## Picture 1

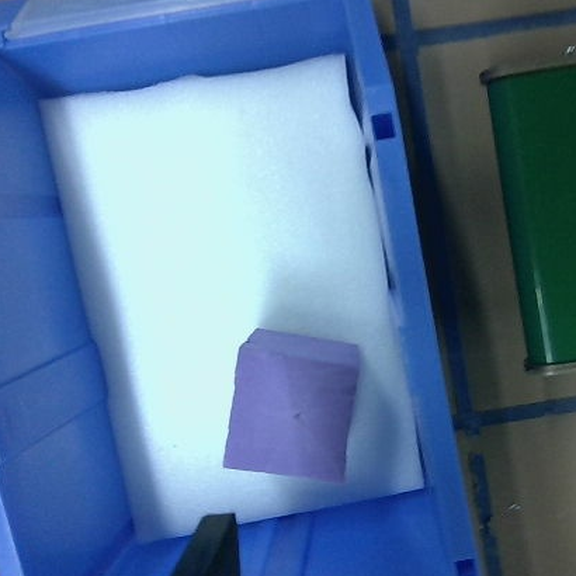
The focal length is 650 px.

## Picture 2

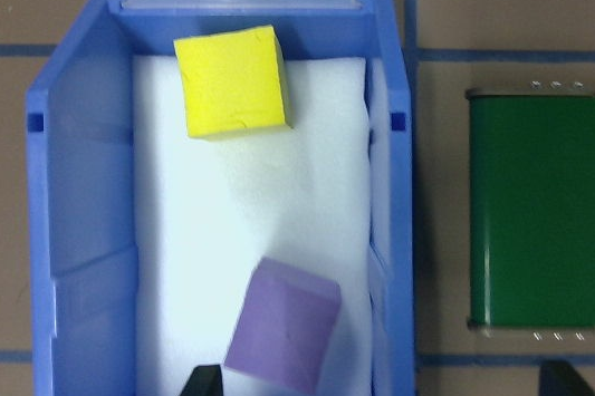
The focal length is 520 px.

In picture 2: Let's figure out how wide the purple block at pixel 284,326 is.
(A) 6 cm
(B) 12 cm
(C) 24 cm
A
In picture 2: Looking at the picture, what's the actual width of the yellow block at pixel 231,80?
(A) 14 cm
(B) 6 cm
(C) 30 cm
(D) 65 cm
B
